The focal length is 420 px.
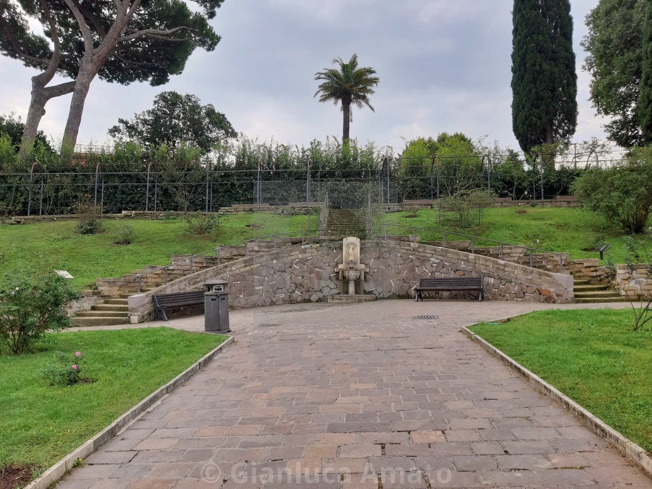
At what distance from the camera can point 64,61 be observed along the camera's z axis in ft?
100.0

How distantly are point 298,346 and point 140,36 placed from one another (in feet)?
101

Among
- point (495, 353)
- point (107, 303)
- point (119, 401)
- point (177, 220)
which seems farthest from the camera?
point (177, 220)

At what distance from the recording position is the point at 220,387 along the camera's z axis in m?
5.73

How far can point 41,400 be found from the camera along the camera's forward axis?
495cm

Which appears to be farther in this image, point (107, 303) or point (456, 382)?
point (107, 303)

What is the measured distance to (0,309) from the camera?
7152 millimetres

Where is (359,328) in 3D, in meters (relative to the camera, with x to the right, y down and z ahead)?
(0.79, 1.97, 9.84)

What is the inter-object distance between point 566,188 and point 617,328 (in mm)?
20983

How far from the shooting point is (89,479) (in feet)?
11.0

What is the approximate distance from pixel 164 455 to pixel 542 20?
36813 millimetres

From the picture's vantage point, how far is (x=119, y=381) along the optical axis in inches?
227

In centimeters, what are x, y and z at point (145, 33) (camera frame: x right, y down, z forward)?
(-1269, -1486, 2933)

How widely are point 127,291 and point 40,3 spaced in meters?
26.7

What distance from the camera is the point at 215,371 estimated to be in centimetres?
664

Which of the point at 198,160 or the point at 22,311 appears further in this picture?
the point at 198,160

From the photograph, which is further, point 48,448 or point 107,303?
point 107,303

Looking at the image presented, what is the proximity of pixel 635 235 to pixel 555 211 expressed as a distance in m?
5.39

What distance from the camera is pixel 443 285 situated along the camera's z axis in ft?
48.3

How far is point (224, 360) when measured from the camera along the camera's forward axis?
7.36 m

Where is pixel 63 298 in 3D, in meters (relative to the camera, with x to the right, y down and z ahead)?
(-4.91, 1.02, 7.78)

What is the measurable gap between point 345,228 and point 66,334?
11.0 metres

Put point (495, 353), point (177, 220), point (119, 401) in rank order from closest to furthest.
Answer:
point (119, 401)
point (495, 353)
point (177, 220)
